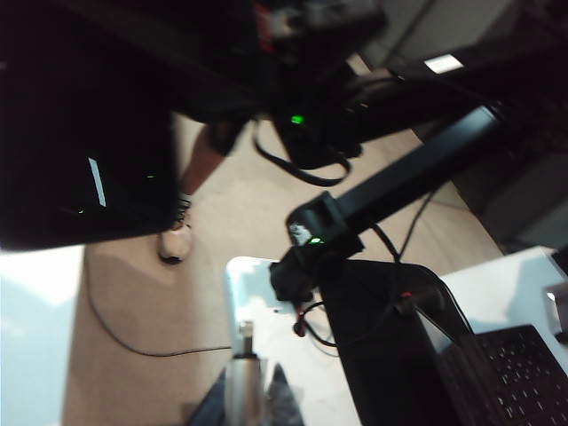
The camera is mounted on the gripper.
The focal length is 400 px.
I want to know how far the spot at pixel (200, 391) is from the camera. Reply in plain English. It's roughly 1.140 m from the lens.
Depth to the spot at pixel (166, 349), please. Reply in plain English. The camera is 1.173 m from the spot at pixel (166, 349).
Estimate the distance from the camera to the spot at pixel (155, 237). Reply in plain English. 1.422 m, roughly.
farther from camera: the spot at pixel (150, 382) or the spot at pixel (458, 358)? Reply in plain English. The spot at pixel (150, 382) is the farther one.
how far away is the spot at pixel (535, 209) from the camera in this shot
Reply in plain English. Looks like 2.677 m.
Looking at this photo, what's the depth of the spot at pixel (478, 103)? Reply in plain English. That's 0.386 m.
